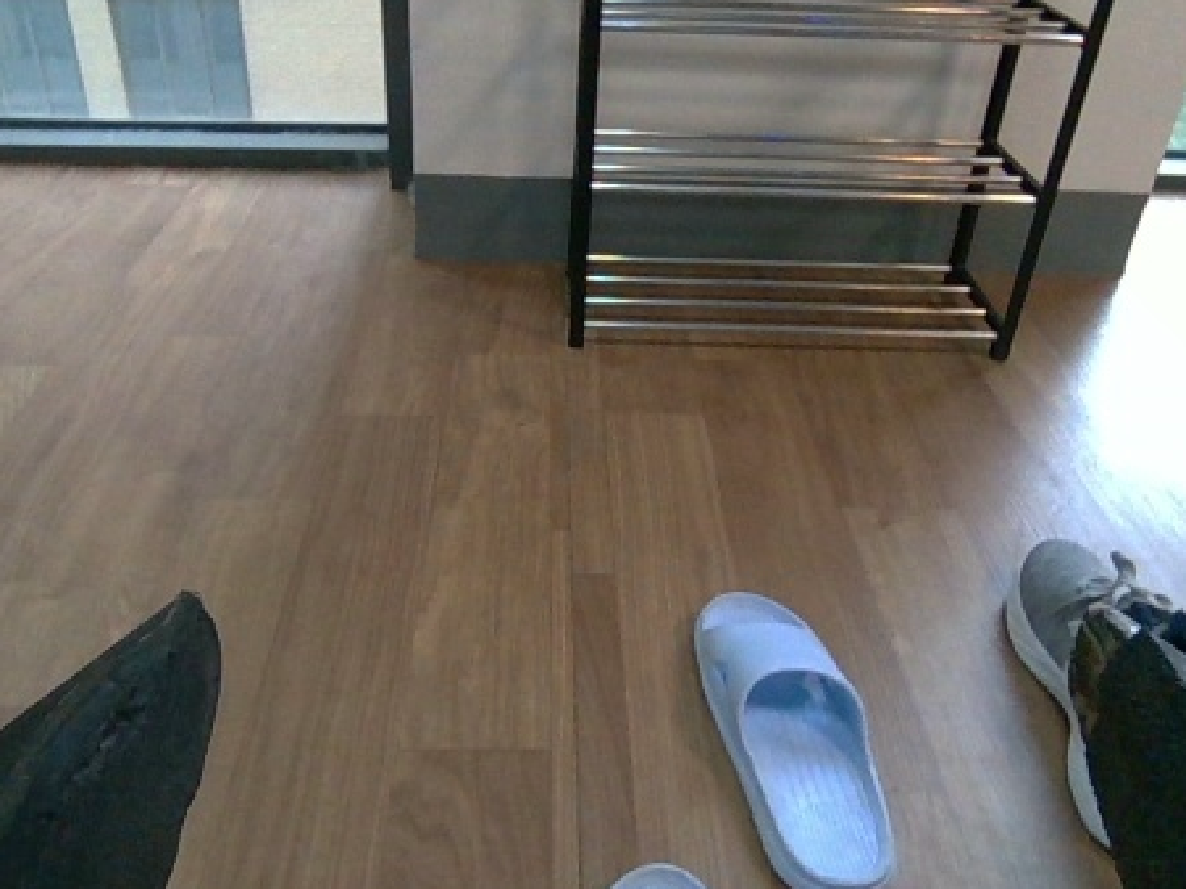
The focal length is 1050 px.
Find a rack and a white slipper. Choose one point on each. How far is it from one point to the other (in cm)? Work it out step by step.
Rack: pixel (627, 298), depth ≈ 125.8 cm
White slipper: pixel (784, 706), depth ≈ 73.1 cm
Difference across the image ≈ 34.7 cm
Depth difference = 125.8 − 73.1 = 52.7 cm
Total distance = √(difference across the image² + depth difference²) = √(34.7² + 52.7²) = 63.1 cm
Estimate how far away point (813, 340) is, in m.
1.199
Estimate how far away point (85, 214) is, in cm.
153.2
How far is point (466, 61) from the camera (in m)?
1.187
